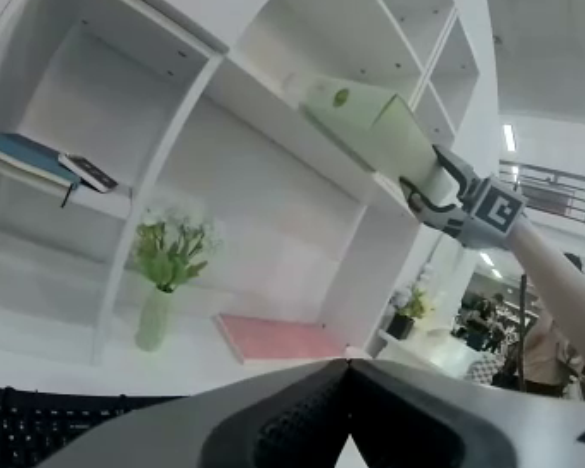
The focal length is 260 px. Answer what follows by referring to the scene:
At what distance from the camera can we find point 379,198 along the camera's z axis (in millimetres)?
691

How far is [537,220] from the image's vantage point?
292.6 cm

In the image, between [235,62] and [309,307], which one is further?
[309,307]

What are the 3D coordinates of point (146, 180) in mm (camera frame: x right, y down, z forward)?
(-192, -68, 326)

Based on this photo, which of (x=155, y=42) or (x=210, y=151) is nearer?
(x=155, y=42)

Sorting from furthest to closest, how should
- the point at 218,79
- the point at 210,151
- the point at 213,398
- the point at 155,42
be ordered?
the point at 210,151 → the point at 218,79 → the point at 155,42 → the point at 213,398

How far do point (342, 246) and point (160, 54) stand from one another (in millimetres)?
752

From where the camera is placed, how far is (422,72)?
1.744 ft

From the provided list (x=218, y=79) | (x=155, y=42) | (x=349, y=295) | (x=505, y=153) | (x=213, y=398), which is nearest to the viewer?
(x=213, y=398)

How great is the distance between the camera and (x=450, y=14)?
51.8 centimetres

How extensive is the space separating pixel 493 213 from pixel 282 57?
0.594 metres

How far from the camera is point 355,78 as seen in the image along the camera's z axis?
0.690 meters

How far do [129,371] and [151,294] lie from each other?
134mm

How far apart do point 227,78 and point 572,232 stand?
4715 millimetres

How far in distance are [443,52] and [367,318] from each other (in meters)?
0.968

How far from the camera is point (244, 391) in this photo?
8.3cm

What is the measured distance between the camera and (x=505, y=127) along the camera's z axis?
3.620 metres

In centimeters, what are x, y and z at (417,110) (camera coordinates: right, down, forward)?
(36.9, -38.5, 68.4)

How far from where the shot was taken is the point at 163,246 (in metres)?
0.432

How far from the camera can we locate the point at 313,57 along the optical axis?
0.615 meters

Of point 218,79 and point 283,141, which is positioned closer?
point 218,79

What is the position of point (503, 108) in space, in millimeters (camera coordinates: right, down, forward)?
(3705, -2344, 3431)

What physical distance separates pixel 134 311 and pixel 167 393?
23.9cm
